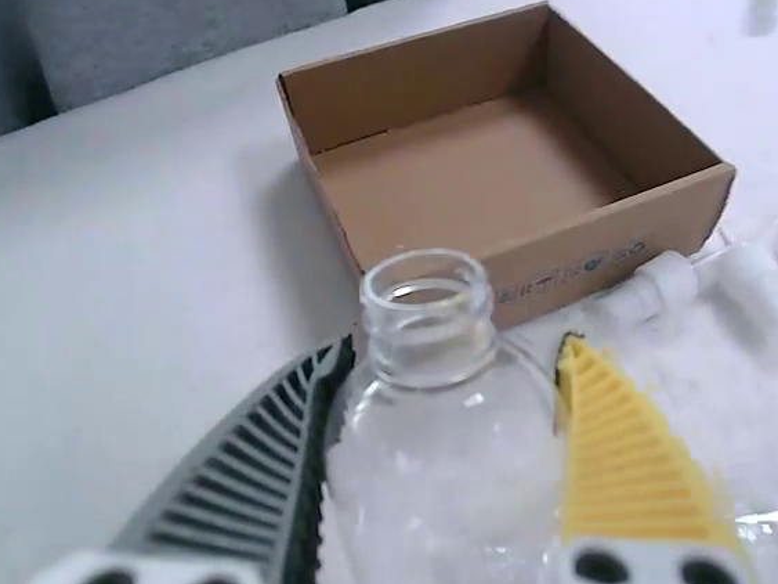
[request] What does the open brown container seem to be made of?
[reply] It seems to be made of cardboard.
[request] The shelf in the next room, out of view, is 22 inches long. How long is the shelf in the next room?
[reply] 22 inches
[request] Is the cardboard box at (590, 252)'s width under 13 inches? (yes/no)
[reply] yes
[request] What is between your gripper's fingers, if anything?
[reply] A clear, open-topped bottle is between the two fingers.
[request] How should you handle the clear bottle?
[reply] Grip it gently and keep it upright.
